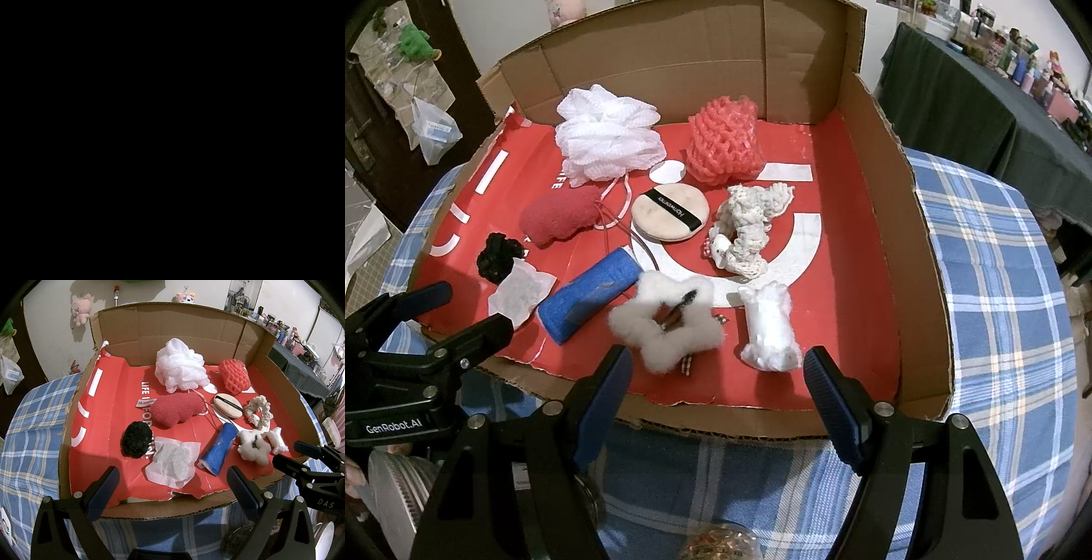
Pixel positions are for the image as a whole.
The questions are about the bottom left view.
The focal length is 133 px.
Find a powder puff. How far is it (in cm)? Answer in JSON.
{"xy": [229, 408], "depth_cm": 19.3}
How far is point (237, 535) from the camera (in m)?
0.114
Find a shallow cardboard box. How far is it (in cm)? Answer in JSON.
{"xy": [194, 508], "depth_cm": 10.4}
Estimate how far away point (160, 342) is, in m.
0.212
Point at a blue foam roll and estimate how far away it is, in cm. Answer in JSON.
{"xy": [220, 448], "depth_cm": 15.2}
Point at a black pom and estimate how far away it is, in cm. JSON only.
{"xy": [136, 439], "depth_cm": 13.6}
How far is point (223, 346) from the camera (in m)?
0.231
